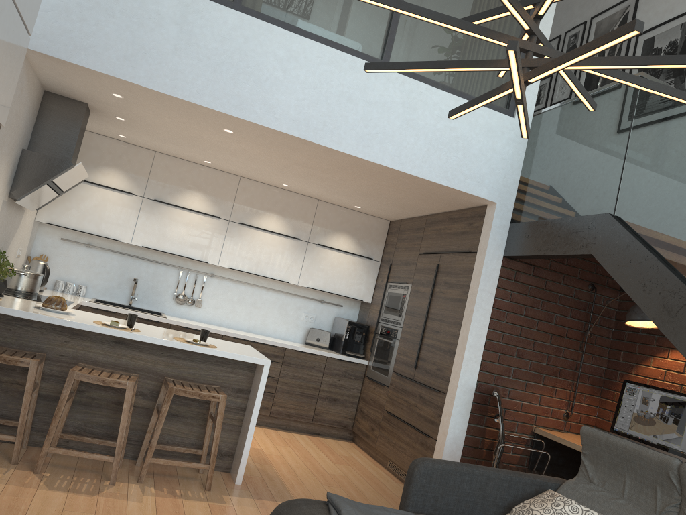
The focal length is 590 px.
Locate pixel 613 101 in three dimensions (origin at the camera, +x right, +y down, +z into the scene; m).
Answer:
(1.83, -1.05, 4.01)

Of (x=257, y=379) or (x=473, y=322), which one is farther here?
(x=473, y=322)

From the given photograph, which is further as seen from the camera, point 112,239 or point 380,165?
point 112,239

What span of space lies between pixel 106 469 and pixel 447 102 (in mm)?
3489

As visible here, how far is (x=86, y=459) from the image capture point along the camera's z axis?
12.5 ft

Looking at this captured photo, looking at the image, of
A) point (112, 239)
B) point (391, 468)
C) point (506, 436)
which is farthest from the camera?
point (112, 239)

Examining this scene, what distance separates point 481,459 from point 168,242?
3514mm

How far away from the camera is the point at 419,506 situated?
3.00 meters

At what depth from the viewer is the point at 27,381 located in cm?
346

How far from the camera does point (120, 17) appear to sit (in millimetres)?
3784

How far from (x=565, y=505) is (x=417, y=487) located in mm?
732

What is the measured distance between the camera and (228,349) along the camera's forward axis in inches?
165

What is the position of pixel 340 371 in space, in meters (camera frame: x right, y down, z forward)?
(-0.02, 1.18, 6.16)

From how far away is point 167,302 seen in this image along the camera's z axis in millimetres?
6160

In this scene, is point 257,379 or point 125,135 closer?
point 257,379

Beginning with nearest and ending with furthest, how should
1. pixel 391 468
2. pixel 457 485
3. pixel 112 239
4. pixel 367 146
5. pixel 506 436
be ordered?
pixel 457 485, pixel 367 146, pixel 506 436, pixel 391 468, pixel 112 239

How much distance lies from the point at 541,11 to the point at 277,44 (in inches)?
108

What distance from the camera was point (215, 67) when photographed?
3.98 m

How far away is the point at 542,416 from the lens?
4811mm

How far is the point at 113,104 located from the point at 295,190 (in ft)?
7.10

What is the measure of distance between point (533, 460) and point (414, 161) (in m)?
2.55

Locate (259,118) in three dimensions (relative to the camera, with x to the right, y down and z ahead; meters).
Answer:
(-0.57, -0.95, 4.07)

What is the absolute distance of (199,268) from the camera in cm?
627
